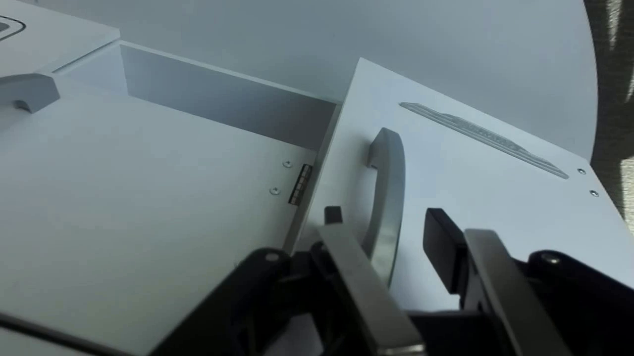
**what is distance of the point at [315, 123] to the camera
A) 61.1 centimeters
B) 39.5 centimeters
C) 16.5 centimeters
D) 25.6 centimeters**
B) 39.5 centimeters

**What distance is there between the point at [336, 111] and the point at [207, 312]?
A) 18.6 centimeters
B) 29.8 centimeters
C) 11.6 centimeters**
B) 29.8 centimeters

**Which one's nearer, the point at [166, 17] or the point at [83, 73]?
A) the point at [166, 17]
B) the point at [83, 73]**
B) the point at [83, 73]

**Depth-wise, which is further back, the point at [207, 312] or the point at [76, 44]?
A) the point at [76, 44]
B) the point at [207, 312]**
A) the point at [76, 44]

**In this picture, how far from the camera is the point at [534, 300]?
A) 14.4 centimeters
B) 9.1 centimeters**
B) 9.1 centimeters

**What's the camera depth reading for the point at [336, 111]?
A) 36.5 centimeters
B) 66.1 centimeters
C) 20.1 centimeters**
A) 36.5 centimeters

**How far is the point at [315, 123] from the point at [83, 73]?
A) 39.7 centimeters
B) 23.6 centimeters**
B) 23.6 centimeters

